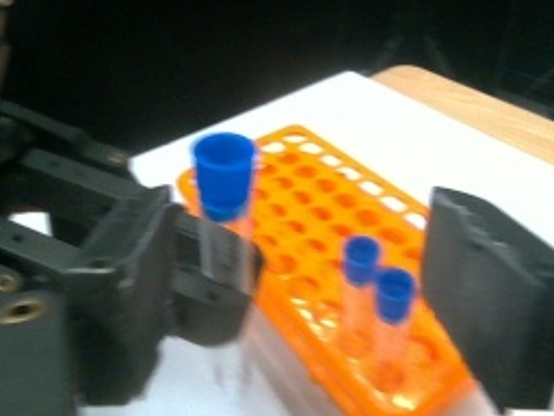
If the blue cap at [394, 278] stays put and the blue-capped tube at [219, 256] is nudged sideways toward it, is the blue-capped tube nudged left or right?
right
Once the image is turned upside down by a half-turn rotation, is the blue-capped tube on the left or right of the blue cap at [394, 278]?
right
